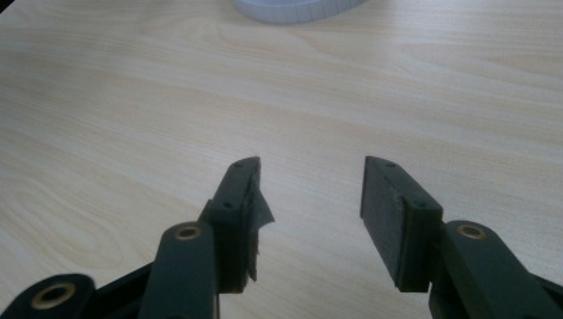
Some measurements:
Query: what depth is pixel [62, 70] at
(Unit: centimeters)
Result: 30.5
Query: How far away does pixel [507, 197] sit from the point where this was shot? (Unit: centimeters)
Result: 14.1
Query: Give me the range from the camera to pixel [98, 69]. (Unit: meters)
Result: 0.288
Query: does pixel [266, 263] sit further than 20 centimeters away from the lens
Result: No.
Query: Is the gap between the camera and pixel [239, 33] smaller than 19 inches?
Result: Yes.
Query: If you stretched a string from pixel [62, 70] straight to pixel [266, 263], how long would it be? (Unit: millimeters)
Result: 295
